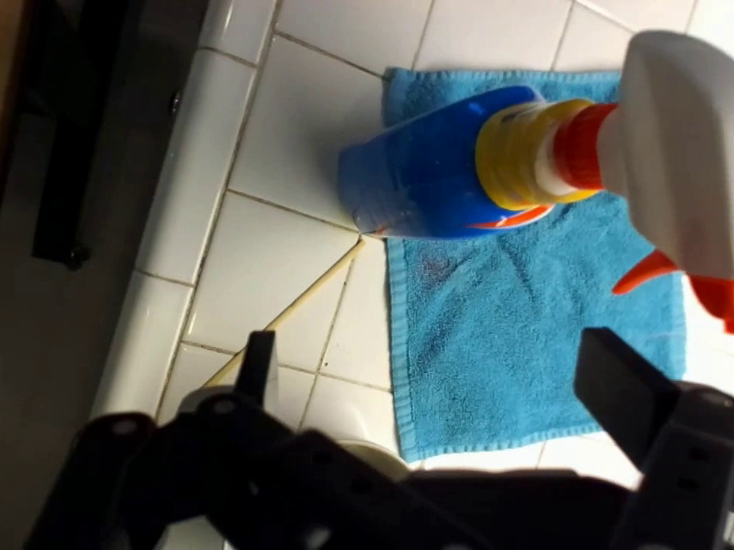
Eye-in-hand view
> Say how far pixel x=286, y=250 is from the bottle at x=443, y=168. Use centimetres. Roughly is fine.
About 16 cm
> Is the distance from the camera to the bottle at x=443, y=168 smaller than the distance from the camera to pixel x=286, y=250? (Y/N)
Y
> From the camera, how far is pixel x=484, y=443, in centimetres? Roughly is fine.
About 49 cm
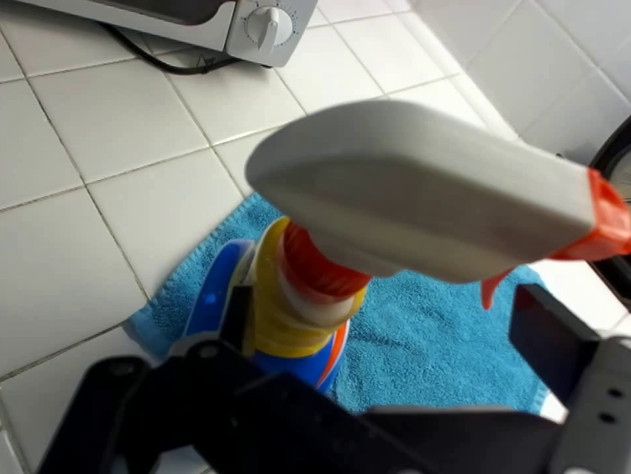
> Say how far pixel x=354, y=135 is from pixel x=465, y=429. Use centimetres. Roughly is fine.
About 6 cm
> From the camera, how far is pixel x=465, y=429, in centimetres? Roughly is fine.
About 9 cm
